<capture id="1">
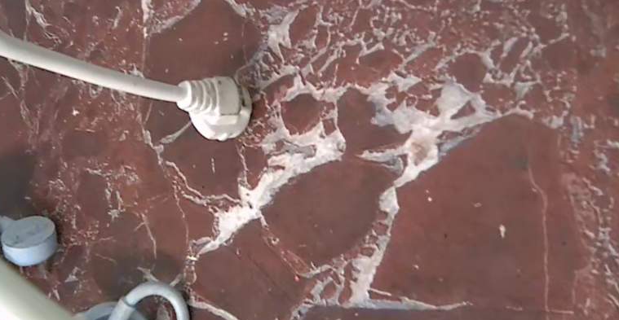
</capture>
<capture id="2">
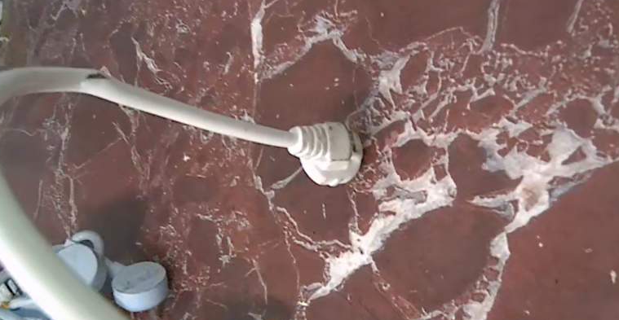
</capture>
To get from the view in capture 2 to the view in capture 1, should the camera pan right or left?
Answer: right
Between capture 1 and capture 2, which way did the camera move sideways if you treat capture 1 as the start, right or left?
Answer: left
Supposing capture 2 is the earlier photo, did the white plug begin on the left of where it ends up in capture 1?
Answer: no
